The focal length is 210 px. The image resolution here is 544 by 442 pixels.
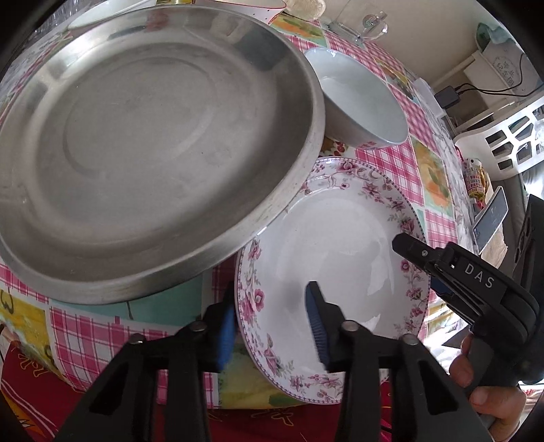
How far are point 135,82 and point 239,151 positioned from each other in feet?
0.333

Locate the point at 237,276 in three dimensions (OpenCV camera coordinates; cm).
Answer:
(-1.6, 2.0, 9.8)

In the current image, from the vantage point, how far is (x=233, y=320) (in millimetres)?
95

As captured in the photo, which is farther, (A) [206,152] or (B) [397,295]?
(B) [397,295]

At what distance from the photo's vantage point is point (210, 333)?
0.076 m

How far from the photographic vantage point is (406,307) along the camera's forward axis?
0.159 m

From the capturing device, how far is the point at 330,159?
0.437 feet

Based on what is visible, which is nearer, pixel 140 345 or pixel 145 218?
pixel 140 345

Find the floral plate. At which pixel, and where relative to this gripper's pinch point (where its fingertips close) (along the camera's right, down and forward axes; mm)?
(340, 238), offset (53, -32, 23)

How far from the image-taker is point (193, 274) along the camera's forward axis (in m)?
0.068

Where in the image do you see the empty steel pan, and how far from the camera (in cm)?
(153, 135), 9.8 cm

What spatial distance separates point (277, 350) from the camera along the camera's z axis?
117 mm

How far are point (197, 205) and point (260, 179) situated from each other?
0.114 ft

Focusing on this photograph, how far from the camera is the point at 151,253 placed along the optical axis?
0.240 feet

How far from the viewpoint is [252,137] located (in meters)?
0.121

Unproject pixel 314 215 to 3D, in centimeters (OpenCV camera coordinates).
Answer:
(3.1, -1.4, 14.7)

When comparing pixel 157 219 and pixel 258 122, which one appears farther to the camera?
pixel 258 122

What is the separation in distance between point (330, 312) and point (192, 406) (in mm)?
70

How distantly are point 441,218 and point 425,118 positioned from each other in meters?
0.235
